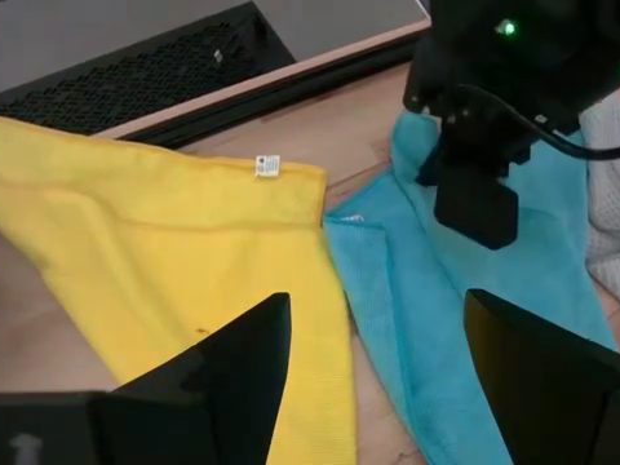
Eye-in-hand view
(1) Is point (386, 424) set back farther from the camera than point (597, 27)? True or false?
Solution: true
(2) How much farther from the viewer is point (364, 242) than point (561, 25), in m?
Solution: 0.152 metres
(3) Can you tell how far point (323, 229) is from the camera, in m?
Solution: 0.362 metres
